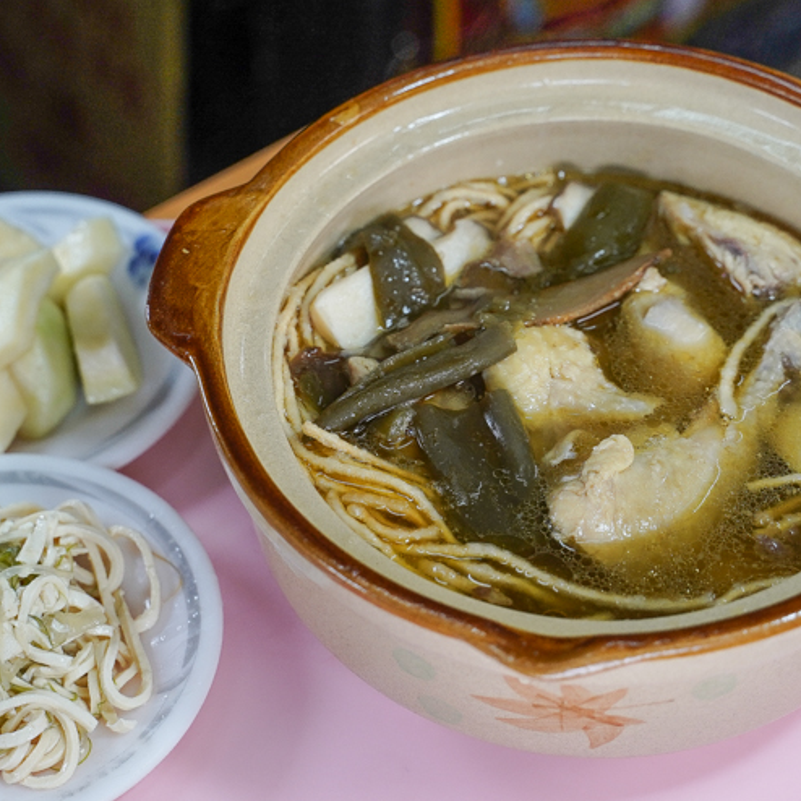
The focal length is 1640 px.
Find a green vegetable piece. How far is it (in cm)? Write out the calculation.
Pixel: (419, 378)
Opposite edges: (316, 425), (513, 336)
Size in the image = √((513 − 316)² + (425 − 336)²) = 216 px
Real size ≈ 5.9 cm
Distance = focal length × real size / size in the image = 1640 × 5.9 / 216 = 44.8 cm
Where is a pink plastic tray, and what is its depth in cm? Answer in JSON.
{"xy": [364, 756], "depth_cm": 44.3}
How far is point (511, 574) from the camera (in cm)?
42.3
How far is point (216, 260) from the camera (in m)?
0.431
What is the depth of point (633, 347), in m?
0.470
